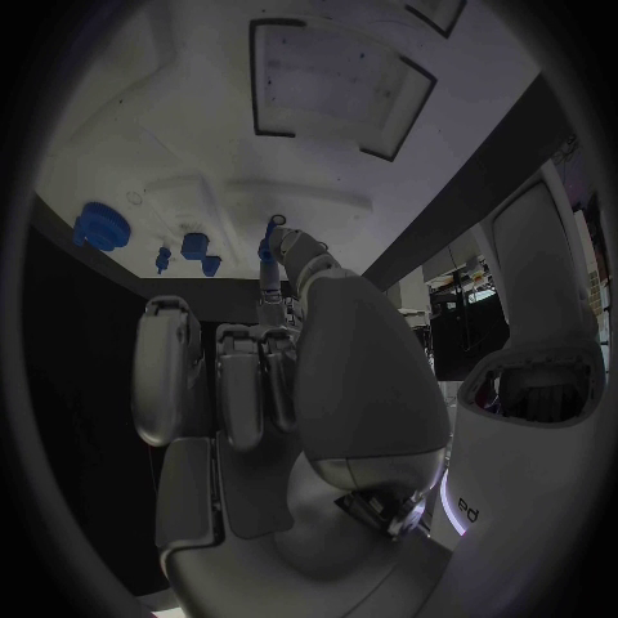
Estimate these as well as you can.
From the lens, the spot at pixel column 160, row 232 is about 13.4 cm away.
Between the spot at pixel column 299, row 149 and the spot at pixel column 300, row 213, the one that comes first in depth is the spot at pixel column 299, row 149.
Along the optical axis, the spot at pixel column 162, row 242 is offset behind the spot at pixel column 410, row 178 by 5.5 cm.
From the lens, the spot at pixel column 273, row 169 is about 9.7 cm away.
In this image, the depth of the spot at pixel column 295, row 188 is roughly 10.9 cm.
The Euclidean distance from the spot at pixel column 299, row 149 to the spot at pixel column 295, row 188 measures 2.5 cm.
